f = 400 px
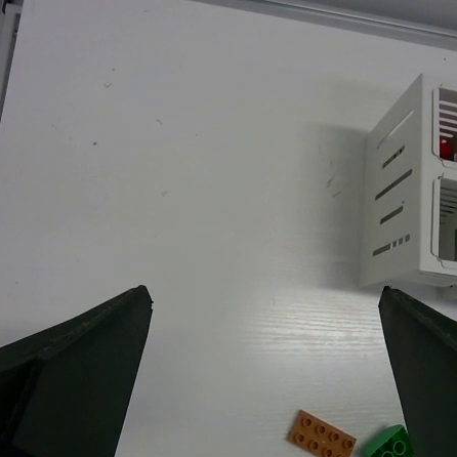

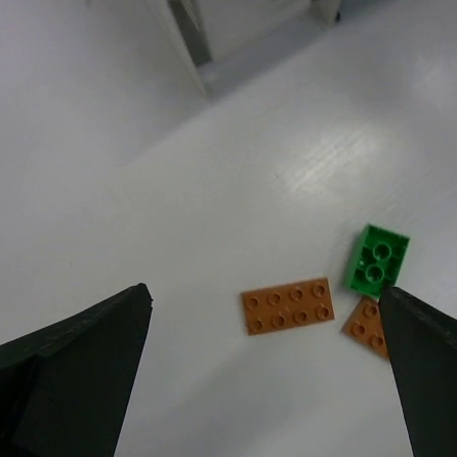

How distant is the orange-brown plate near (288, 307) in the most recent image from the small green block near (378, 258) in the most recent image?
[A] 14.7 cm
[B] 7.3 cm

[B] 7.3 cm

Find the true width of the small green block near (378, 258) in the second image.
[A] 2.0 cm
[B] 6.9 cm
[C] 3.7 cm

[C] 3.7 cm

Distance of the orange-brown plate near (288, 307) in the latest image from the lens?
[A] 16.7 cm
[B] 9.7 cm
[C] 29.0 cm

[C] 29.0 cm

